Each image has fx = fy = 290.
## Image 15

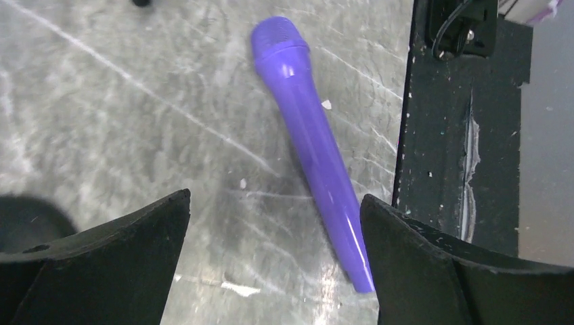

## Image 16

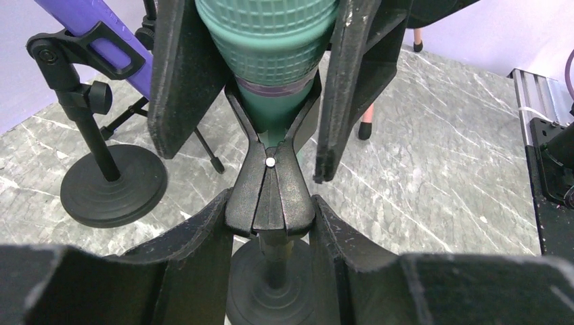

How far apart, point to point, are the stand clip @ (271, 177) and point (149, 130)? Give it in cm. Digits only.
5.3
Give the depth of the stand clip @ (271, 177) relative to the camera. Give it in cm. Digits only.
12.2
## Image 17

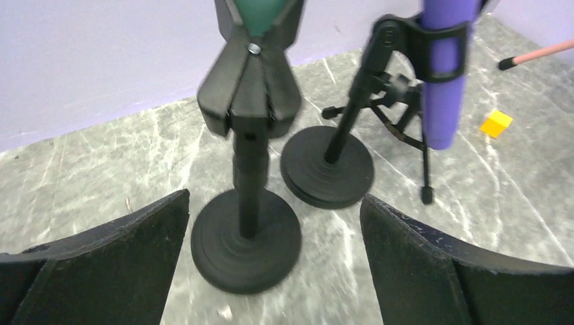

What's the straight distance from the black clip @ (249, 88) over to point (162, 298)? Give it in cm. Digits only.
9.1
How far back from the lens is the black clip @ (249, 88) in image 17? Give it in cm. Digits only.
11.0
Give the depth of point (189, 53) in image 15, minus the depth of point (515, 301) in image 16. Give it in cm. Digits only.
24.0
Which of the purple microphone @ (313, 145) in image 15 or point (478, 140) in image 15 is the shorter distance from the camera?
purple microphone @ (313, 145) in image 15
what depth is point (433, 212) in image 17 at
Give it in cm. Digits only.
34.3
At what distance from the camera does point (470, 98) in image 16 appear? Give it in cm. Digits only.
57.2
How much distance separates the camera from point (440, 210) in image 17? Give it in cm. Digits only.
34.6
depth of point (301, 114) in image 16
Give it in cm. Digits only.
13.1
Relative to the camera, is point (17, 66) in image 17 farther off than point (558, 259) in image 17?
no
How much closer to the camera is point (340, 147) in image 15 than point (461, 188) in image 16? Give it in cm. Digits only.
15.6
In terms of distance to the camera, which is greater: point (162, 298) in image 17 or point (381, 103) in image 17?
point (381, 103) in image 17
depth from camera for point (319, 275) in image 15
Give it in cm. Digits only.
24.7
